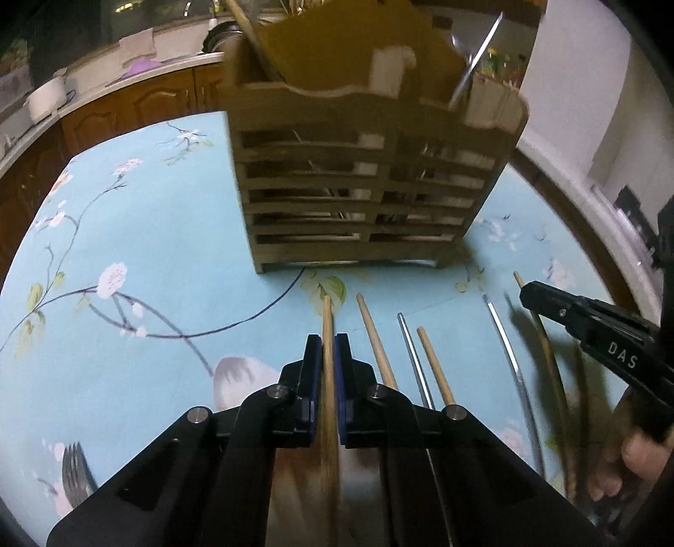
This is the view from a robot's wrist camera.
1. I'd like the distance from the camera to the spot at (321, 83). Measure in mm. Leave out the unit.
119
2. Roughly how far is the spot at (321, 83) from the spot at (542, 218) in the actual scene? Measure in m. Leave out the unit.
0.34
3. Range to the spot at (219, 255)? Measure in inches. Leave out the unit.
7
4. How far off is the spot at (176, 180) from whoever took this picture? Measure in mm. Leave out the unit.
218
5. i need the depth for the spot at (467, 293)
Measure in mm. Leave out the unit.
171
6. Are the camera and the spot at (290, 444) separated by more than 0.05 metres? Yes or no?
Yes
